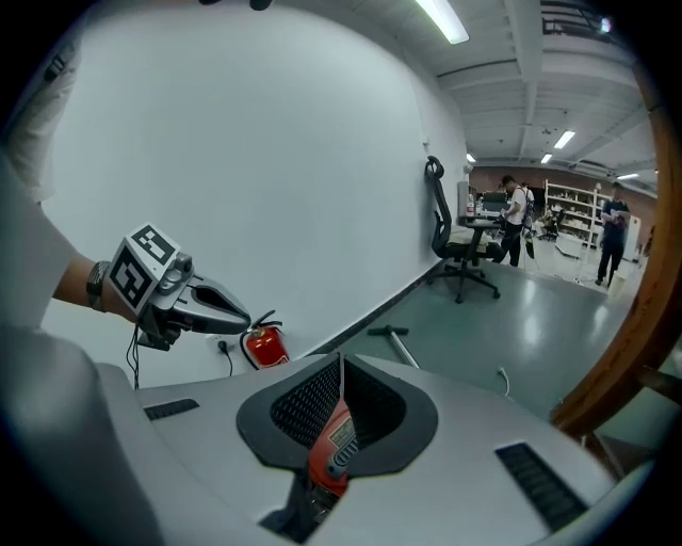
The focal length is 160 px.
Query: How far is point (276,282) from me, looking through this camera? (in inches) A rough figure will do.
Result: approx. 25 inches
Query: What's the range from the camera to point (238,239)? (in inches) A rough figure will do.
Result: approx. 20 inches
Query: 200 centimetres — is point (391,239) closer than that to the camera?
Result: yes
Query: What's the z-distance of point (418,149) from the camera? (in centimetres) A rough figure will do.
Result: approx. 103 centimetres
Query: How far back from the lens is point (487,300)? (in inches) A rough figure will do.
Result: approx. 42 inches
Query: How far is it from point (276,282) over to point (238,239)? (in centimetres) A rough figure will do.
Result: approx. 23 centimetres
